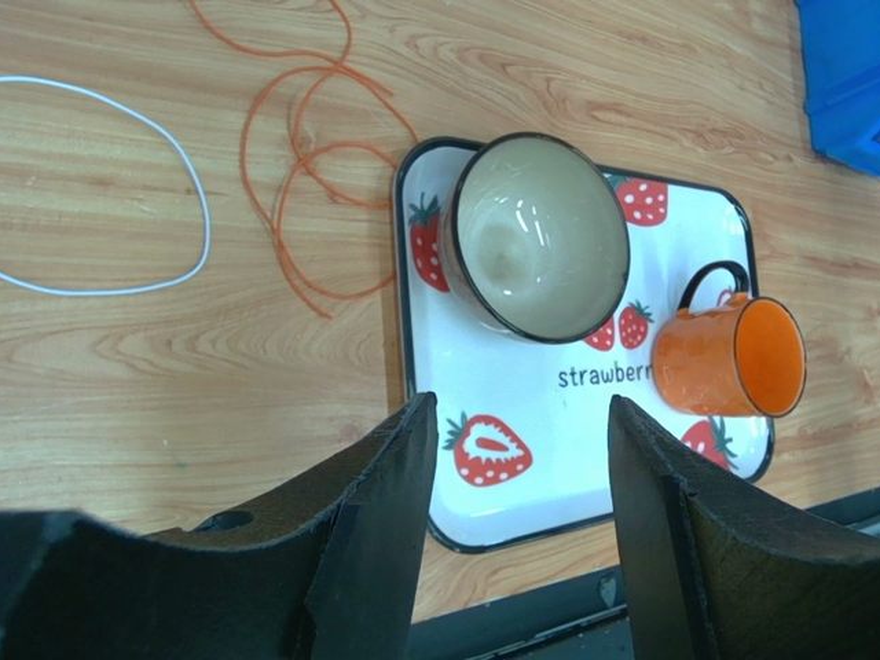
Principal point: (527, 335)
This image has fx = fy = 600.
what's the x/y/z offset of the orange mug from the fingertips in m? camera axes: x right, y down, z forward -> 0.144, -0.008, 0.266
